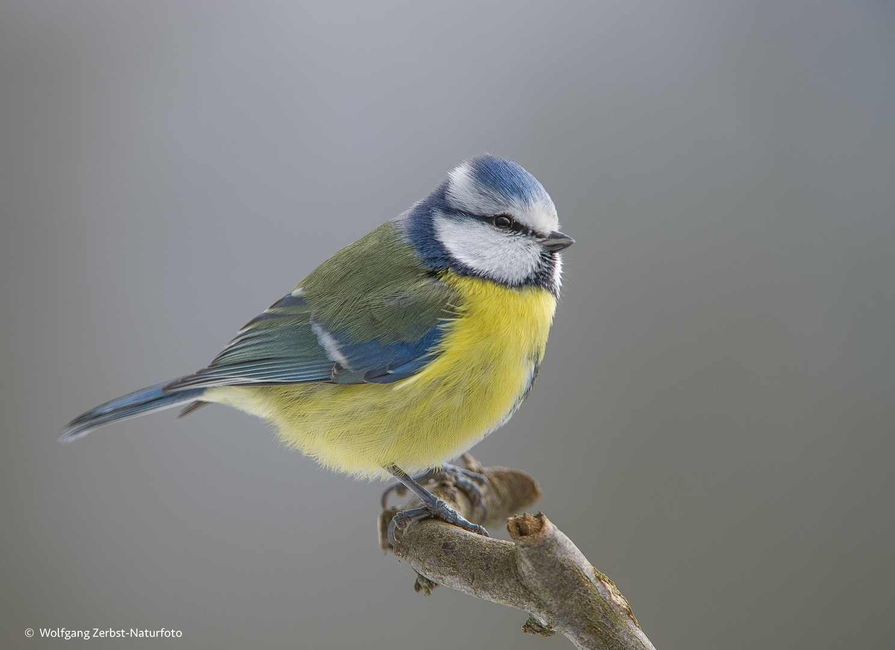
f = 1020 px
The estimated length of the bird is 0.110 m.
